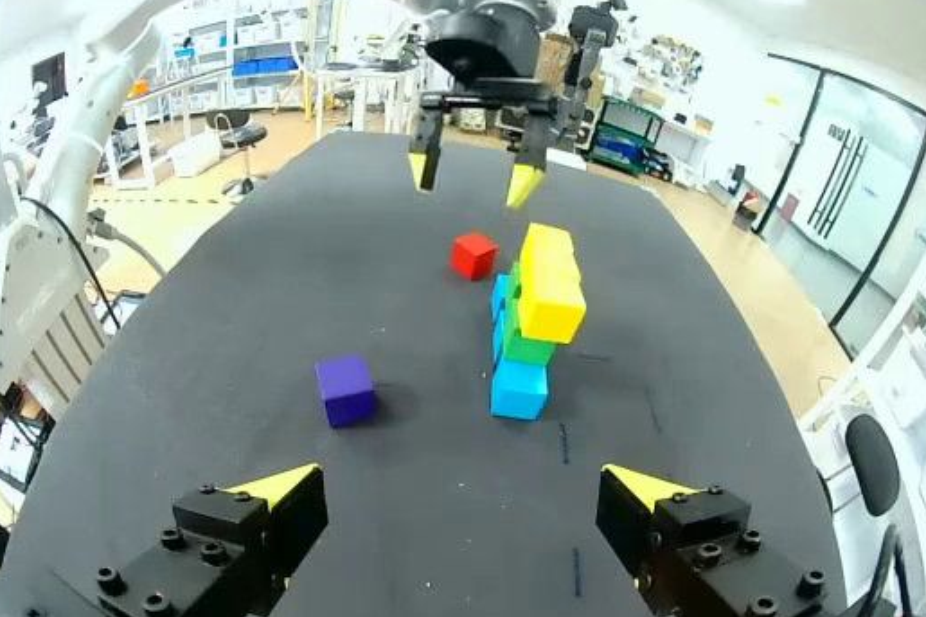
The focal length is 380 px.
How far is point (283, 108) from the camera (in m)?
3.441
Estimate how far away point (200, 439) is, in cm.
19.0
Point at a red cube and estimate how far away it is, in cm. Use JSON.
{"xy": [473, 252], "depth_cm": 34.1}
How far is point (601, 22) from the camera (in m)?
1.671
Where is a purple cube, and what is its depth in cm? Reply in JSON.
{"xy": [346, 382], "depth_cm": 21.1}
